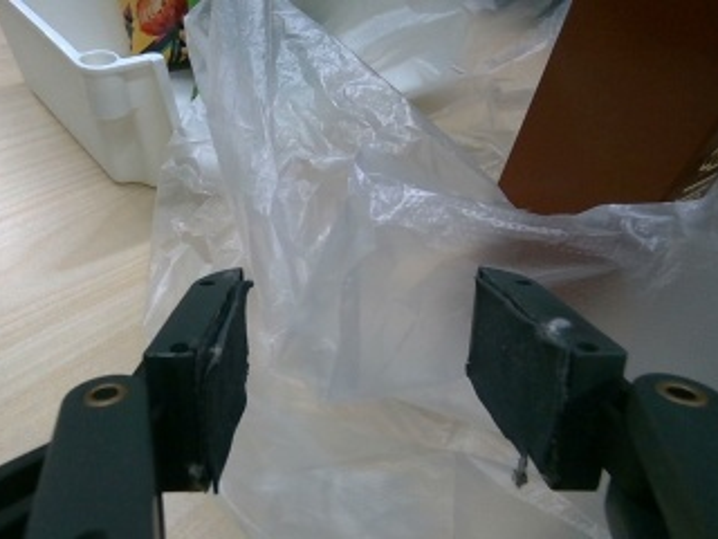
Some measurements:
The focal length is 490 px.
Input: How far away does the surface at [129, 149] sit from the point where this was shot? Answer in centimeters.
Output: 24.3 centimeters.
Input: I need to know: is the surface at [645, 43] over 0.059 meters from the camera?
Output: Yes.
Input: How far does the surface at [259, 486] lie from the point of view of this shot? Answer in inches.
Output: 6.6 inches.
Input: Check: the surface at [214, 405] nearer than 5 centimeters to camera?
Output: No.
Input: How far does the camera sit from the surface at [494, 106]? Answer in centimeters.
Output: 32.3 centimeters.
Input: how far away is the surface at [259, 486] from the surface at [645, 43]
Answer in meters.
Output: 0.176 meters.
